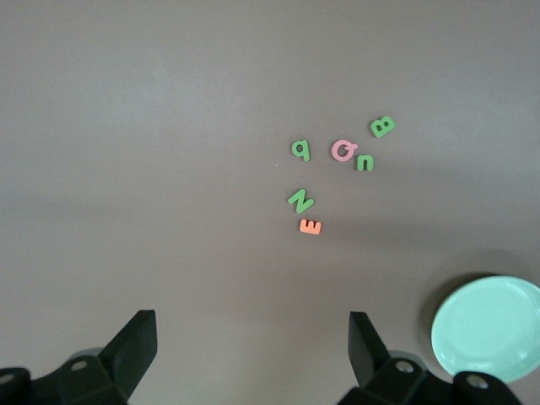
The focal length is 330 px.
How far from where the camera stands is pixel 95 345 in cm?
59.6

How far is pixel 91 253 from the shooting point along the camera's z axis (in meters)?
0.558

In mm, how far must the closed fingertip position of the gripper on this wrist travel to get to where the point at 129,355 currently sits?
60

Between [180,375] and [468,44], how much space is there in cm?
72.3

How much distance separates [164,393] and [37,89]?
1.870 ft

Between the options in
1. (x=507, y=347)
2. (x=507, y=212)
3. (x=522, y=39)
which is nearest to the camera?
(x=522, y=39)

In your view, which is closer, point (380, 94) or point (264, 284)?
point (380, 94)

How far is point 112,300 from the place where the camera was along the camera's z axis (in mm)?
576

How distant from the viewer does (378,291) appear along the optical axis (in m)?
0.552

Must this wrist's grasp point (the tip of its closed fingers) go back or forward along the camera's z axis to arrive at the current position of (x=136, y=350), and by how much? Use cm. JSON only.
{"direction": "back", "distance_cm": 3.5}

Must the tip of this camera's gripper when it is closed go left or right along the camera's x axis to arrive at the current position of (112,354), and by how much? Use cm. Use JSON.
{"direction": "left", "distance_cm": 4.6}

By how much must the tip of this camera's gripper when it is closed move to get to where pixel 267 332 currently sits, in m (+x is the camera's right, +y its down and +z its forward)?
(0.002, 0.160, 0.412)

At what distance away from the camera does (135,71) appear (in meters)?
0.491

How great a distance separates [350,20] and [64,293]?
0.649 m

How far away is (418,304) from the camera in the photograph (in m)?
0.554

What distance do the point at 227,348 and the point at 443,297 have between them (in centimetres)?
38.6

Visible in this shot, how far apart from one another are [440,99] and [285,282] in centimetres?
37.3

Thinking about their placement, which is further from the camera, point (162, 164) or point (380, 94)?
point (162, 164)

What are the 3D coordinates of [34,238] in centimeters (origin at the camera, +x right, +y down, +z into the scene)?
(-40.9, 5.5, 55.6)

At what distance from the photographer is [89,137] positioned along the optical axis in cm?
51.6

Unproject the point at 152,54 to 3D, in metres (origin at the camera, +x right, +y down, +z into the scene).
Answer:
(-0.180, -0.227, 0.485)

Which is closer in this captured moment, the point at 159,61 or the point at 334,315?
the point at 159,61

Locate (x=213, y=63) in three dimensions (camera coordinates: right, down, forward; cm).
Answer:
(-8.8, -21.2, 48.5)

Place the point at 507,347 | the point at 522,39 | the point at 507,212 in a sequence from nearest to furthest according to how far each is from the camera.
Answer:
the point at 522,39, the point at 507,212, the point at 507,347

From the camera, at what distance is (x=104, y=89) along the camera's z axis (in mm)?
498

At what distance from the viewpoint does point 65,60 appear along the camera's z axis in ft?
1.612

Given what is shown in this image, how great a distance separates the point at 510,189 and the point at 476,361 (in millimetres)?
305
